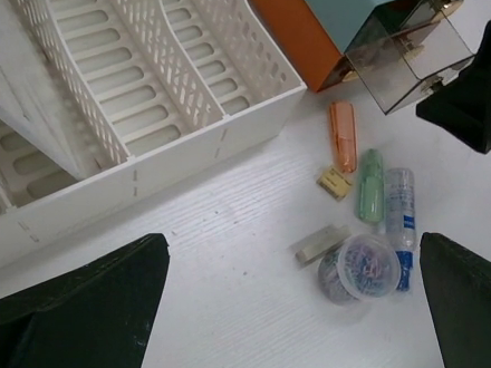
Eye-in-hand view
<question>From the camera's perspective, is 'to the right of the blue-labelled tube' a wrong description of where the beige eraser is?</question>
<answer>yes</answer>
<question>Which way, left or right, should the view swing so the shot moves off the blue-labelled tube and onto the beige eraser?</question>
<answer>left</answer>
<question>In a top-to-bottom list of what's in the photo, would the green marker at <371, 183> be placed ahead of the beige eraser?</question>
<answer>yes</answer>
